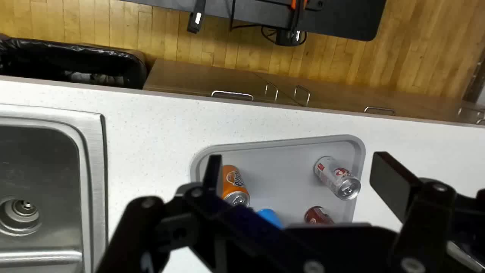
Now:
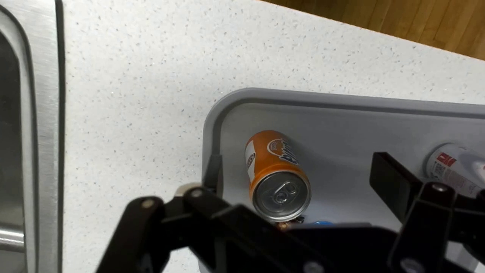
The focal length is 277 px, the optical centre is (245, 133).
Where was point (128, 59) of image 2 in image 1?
[143, 140]
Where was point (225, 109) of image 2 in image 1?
[201, 159]
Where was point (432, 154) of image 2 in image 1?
[316, 164]
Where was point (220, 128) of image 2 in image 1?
[199, 168]
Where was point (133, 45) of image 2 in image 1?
[146, 133]
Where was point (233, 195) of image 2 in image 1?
hidden
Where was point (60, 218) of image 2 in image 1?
[106, 234]
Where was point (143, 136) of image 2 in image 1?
[154, 179]
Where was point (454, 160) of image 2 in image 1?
[324, 167]
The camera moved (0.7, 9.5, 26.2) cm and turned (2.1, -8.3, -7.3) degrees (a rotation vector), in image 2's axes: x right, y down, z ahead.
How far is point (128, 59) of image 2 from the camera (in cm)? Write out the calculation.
In image 1: (143, 140)
Lens distortion: small
Without the rotation = (143, 140) rotated by (-2.1, 8.3, 7.3) degrees = (186, 140)
Shift in y = 140 − 59 = 81 px
Pixels from centre = 140 − 133 = 7 px
Depth = (focal length × move down − pixels from centre × move ahead) / shift = (277 × 9.5 − 7 × 26.2) / 81 = (2631.5 − 183.4) / 81 = 2448.1 / 81 = 30.2 cm
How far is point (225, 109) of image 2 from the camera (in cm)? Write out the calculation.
In image 1: (201, 159)
Lens distortion: small
Without the rotation = (201, 159) rotated by (-2.1, 8.3, 7.3) degrees = (238, 166)
Shift in y = 166 − 109 = 57 px
Pixels from centre = 166 − 133 = 33 px
Depth = (focal length × move down − pixels from centre × move ahead) / shift = (277 × 9.5 − 33 × 26.2) / 57 = (2631.5 − 864.6) / 57 = 1766.9 / 57 = 31.0 cm
